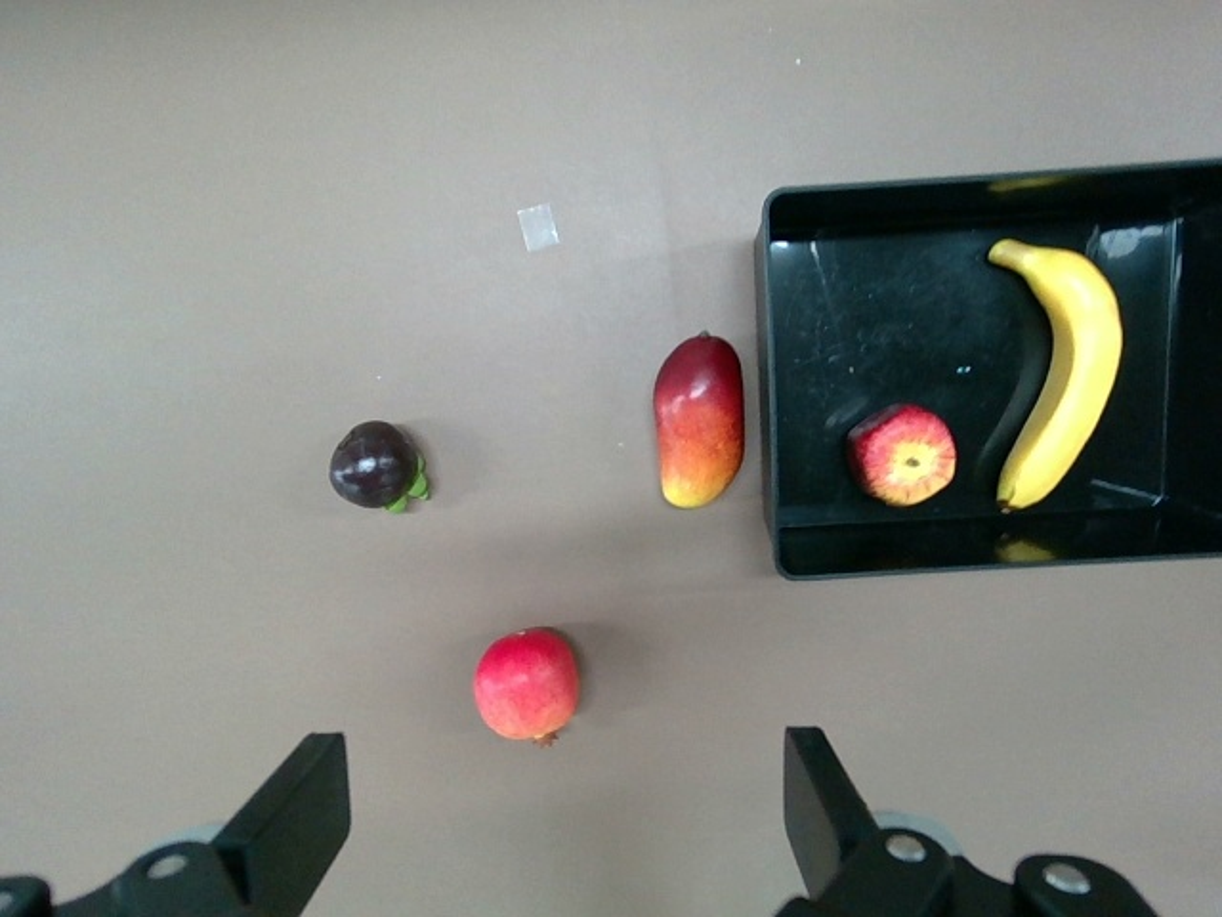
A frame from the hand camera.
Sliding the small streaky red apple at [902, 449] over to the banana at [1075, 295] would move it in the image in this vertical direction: up.
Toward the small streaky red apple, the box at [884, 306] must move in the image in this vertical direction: down.
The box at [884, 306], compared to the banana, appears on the left side in the image.
